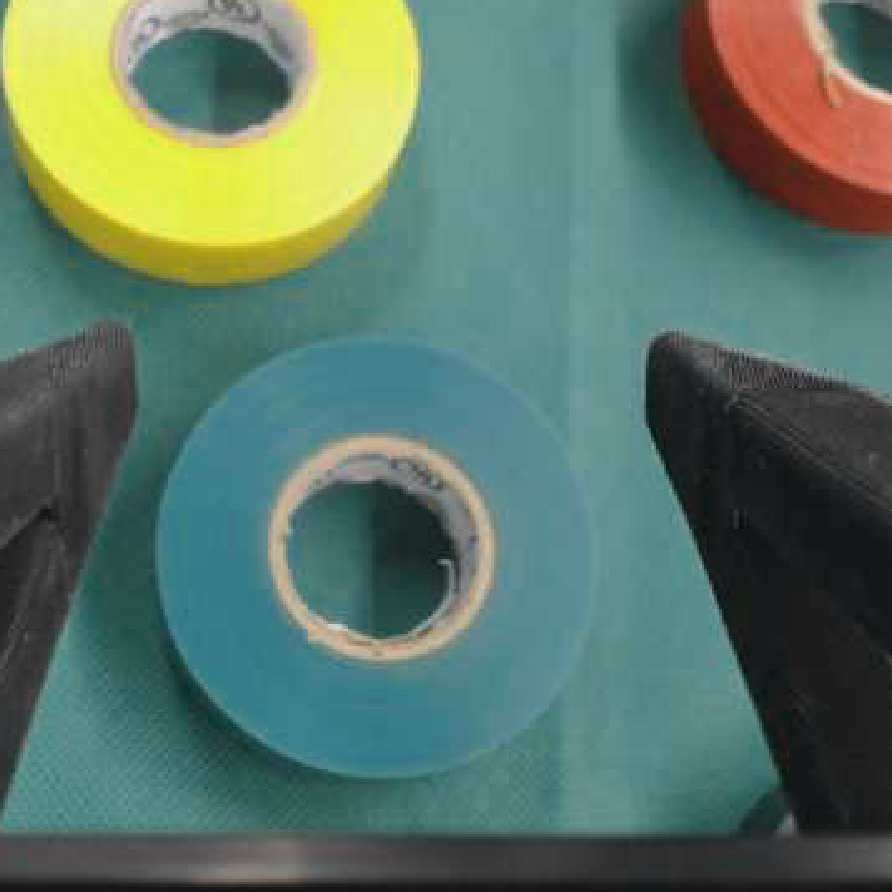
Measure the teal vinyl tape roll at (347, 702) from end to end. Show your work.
Physical span: about 7.0 cm
Endpoints: (375, 342), (375, 775)
Span in the image = 775 - 342 = 433 px
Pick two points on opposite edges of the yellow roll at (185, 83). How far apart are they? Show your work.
Physical span: about 7.3 cm
Endpoints: (9, 109), (416, 51)
Span in the image = sqrt((416 - 9)^2 + (109 - 51)^2) = 411 px
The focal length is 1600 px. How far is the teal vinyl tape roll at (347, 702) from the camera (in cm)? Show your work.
Depth = focal length * physical span / span in the image = 1600 * 7.0 / 433 = 25.9 cm
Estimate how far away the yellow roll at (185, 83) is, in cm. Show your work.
Depth = focal length * physical span / span in the image = 1600 * 7.3 / 411 = 28.4 cm
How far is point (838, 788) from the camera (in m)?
0.123
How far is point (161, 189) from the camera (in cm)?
27.1
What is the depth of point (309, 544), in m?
0.273
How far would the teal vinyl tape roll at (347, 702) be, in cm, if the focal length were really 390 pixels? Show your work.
Depth = focal length * physical span / span in the image = 390 * 7.0 / 433 = 6.3 cm
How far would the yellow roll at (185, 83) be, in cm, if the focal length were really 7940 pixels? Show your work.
Depth = focal length * physical span / span in the image = 7940 * 7.3 / 411 = 141.0 cm
